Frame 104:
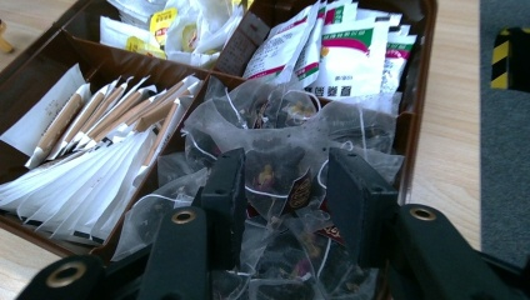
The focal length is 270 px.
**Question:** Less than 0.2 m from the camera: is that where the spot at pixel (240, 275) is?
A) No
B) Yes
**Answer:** B

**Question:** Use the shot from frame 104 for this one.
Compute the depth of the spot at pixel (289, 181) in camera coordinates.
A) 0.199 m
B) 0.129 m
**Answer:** B

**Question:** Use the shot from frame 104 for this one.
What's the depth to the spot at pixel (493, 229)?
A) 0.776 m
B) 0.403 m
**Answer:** A

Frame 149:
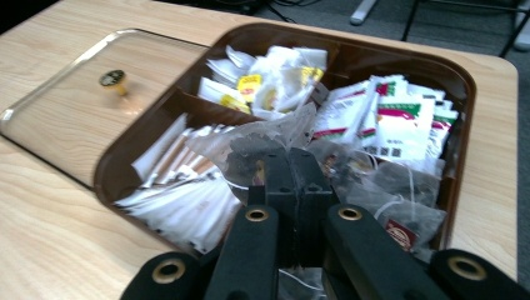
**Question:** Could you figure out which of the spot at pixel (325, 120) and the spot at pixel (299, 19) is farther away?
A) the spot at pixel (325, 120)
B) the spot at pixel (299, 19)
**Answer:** B

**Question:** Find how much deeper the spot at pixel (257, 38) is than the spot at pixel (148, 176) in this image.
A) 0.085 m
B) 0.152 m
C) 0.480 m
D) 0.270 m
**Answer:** A

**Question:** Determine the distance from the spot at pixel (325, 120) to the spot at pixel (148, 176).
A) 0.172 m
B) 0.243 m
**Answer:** A

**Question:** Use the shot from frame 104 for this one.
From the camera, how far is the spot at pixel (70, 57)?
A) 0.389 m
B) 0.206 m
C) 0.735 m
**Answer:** B

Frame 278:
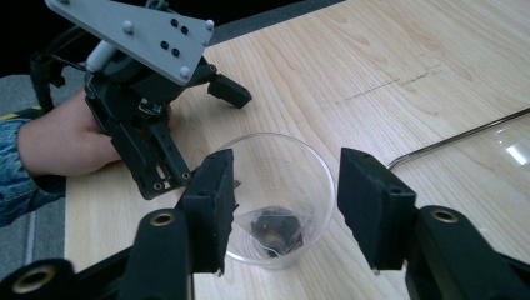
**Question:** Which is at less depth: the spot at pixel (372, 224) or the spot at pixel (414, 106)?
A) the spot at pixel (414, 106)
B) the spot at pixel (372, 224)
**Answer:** B

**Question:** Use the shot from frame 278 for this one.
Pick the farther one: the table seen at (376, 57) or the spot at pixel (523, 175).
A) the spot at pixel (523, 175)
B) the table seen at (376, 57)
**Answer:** B

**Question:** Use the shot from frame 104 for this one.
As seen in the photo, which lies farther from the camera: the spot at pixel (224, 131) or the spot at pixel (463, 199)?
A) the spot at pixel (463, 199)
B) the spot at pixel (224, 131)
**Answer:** A

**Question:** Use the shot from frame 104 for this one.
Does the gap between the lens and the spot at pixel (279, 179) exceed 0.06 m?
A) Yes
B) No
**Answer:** A

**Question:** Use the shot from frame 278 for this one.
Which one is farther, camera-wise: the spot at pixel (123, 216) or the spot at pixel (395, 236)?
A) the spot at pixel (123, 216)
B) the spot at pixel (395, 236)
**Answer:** A

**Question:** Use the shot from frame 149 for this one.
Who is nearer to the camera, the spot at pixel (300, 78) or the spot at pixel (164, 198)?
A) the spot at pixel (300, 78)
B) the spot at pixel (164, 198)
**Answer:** B

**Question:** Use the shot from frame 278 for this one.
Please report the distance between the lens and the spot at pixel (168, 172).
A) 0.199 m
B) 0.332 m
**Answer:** A

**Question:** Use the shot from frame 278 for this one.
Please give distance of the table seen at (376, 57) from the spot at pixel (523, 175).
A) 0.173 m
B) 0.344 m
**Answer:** A

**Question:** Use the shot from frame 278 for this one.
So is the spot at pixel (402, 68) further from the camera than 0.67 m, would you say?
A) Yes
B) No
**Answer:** B

